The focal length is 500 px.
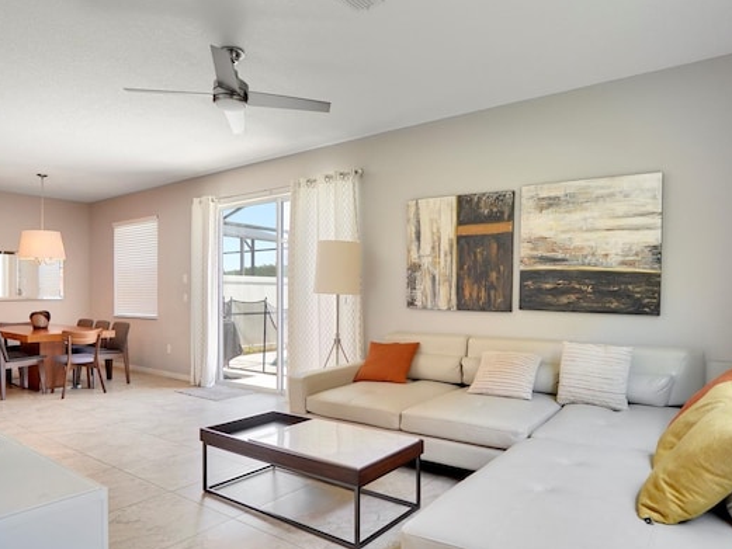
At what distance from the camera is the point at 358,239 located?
4901 mm

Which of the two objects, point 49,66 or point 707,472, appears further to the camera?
point 49,66

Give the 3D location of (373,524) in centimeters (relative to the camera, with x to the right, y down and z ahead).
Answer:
(4, 130, 259)

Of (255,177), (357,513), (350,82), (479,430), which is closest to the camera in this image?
(357,513)

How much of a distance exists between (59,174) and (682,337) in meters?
7.03

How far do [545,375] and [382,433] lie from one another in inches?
51.7

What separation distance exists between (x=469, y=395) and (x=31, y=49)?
3597 millimetres

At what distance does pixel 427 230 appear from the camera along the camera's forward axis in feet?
14.7

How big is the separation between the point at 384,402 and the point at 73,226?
7197 mm

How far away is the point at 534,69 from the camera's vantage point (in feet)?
11.3

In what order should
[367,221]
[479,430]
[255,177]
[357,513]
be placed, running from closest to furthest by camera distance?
[357,513], [479,430], [367,221], [255,177]

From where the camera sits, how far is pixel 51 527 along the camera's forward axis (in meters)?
1.31

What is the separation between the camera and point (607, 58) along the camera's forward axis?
327 cm

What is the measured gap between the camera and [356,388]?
384 centimetres

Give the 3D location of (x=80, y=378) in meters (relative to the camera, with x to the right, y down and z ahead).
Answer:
(-3.71, 1.35, 6.53)

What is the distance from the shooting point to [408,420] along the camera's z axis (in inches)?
126

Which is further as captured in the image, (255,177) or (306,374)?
(255,177)

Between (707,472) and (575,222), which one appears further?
(575,222)

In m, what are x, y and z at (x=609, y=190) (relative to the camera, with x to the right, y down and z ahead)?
(1.71, -0.59, 3.57)

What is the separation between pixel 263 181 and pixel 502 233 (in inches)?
119

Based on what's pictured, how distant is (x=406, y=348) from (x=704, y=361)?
80.2 inches

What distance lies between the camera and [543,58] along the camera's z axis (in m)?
3.28

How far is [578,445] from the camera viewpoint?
8.13 ft
